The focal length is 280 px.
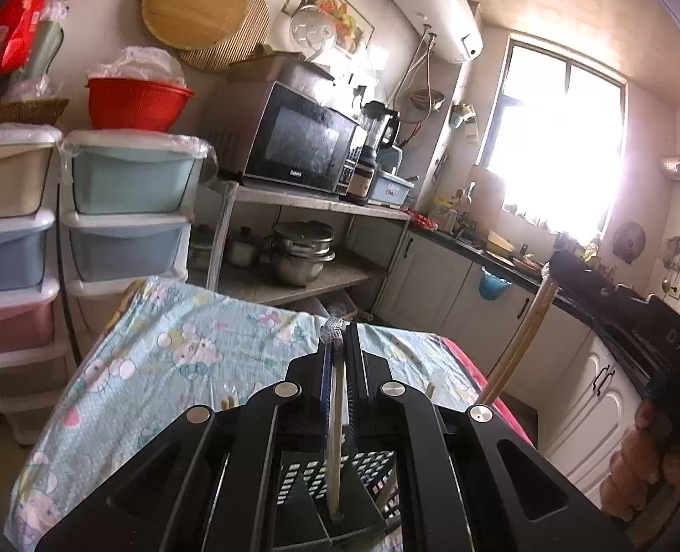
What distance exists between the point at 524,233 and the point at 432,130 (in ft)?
3.17

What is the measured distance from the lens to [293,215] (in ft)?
4.38

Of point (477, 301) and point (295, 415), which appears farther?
point (477, 301)

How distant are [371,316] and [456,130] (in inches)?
60.66

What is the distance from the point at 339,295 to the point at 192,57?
1221 millimetres

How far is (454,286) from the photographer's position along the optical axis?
4.819 ft

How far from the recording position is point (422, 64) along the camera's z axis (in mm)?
1317

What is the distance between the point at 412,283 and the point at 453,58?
1.57 metres

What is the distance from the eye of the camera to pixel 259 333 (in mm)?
503

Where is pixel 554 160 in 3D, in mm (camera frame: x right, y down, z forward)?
(1610, -848, 1515)

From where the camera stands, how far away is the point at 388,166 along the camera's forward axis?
52.66 inches

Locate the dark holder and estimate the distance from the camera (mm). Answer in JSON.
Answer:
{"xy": [357, 500], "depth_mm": 185}

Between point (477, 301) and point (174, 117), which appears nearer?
point (174, 117)

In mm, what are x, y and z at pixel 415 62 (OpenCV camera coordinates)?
(456, -1254, 1260)

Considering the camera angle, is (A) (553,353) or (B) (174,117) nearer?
(B) (174,117)

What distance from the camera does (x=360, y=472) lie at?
0.23 meters

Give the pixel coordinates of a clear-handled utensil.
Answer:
(334, 434)

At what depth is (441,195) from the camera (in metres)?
1.93

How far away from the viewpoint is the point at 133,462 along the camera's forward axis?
0.04m
